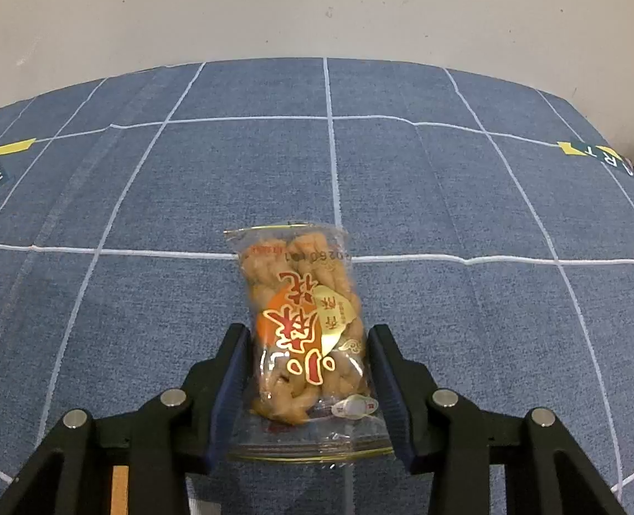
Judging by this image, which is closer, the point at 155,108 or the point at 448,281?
the point at 448,281

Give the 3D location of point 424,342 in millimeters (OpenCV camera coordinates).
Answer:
(43, 34, 128)

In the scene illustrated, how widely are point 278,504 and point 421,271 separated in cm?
11.2

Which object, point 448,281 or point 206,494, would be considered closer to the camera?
point 206,494

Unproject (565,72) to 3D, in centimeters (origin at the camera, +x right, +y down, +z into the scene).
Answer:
(29.8, -21.5, 27.8)

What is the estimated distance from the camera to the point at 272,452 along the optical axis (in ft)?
0.323

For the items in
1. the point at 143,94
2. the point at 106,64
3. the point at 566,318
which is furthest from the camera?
the point at 106,64

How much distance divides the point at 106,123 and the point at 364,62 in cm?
24.8

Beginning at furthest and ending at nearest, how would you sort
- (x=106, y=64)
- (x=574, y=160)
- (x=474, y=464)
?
(x=106, y=64)
(x=574, y=160)
(x=474, y=464)

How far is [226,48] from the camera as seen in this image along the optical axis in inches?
11.44

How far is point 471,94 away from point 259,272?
27.1 cm

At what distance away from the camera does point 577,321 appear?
13.2 cm

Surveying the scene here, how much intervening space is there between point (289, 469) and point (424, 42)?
362mm

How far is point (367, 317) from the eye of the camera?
135mm

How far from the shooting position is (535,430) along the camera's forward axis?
0.061 m

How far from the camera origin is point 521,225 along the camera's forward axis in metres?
0.169

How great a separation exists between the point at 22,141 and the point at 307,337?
1.116 ft

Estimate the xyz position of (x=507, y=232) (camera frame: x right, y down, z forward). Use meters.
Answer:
(0.105, -0.013, 0.166)

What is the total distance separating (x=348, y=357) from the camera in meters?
0.106

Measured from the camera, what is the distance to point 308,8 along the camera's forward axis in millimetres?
262

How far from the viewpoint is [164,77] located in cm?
28.0

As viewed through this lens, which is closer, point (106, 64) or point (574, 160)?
point (574, 160)

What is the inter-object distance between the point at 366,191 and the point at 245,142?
0.087 metres
